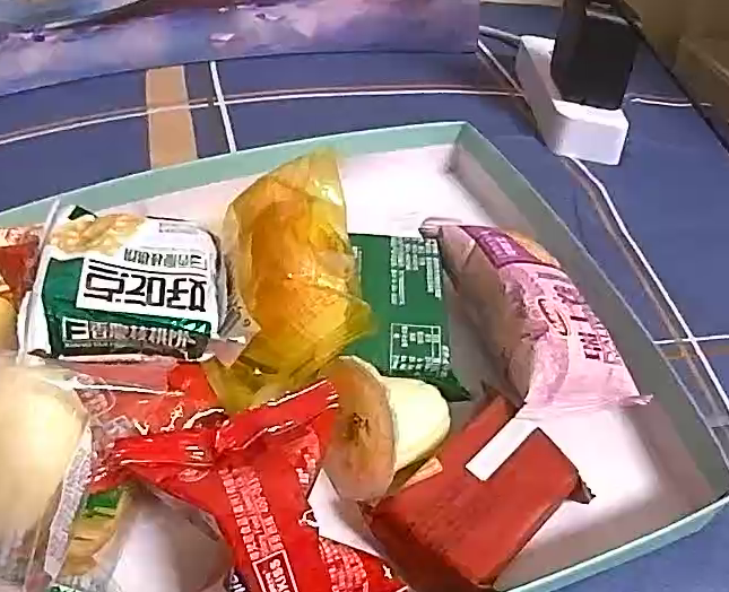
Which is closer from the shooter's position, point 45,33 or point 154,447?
point 154,447

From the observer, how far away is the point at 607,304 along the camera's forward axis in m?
0.289

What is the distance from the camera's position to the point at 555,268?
28.1 centimetres

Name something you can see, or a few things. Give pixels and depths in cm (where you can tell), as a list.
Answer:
- teal-rimmed white tray (688, 508)
- red packet (266, 524): 17.2 cm
- charger (589, 72): 39.2 cm
- pink packet (552, 323): 25.0 cm

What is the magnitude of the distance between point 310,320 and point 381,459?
2.06 inches

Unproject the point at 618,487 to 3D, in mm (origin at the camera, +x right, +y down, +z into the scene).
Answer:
(101, 67, 251)

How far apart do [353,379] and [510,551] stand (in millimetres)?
74

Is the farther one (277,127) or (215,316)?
(277,127)

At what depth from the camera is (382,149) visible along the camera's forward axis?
1.182 ft

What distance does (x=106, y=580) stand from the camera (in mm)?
202

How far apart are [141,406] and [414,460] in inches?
3.55

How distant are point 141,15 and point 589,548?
415mm

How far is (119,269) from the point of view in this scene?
0.732 ft

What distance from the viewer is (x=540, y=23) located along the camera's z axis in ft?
1.883

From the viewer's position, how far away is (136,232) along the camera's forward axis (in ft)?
0.779

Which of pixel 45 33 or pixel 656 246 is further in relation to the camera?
pixel 45 33

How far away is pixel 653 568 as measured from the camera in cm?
23.1

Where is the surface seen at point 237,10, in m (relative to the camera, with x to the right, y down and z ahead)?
(-0.075, -0.203, 0.453)
